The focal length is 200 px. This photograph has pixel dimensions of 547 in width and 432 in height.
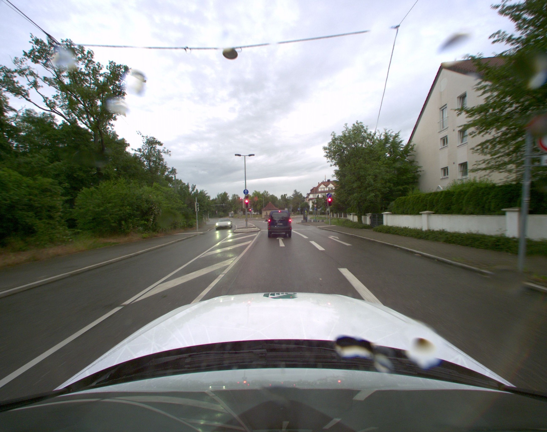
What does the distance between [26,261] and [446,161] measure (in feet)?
91.5

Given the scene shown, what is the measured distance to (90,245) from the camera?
11996 mm

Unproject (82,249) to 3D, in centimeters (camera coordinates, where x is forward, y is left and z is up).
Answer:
(1134, 1079, -187)

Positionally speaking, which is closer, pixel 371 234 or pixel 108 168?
pixel 371 234

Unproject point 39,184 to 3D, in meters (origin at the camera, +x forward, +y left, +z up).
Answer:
(10.40, 12.10, 1.53)

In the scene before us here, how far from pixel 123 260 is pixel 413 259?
35.3ft

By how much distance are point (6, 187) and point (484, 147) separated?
68.3 feet

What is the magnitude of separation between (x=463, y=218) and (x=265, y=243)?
9209 mm

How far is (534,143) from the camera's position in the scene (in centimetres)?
434

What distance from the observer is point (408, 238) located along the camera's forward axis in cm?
1076

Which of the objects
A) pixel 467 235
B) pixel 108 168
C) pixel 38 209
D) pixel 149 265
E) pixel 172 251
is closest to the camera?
pixel 149 265

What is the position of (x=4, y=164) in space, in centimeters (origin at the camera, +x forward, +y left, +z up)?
(1085, 1443, 266)

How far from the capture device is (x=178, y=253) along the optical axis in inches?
364

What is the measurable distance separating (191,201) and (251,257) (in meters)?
24.5

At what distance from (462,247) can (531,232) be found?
185 cm

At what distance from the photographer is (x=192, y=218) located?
103 feet

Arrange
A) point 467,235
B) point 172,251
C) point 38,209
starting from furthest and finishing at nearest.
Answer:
point 38,209 → point 172,251 → point 467,235

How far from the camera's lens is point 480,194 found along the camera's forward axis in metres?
8.86

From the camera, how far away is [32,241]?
10.3 meters

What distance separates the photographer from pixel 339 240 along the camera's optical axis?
11.9 meters

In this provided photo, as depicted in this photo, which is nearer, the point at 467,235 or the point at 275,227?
the point at 467,235

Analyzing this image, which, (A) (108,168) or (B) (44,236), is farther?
(A) (108,168)

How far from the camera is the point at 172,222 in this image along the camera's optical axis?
2170 cm
